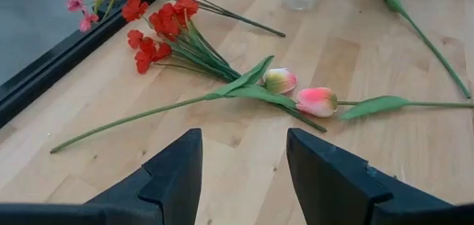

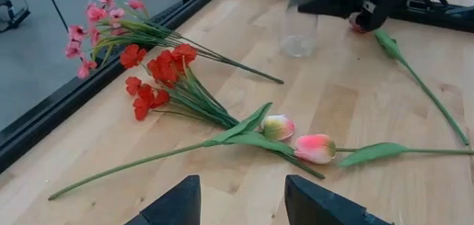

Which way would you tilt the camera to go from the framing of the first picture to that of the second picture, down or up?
up

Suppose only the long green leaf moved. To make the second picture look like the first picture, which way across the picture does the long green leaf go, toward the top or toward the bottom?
toward the top

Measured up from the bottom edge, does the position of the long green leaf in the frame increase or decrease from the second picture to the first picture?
increase

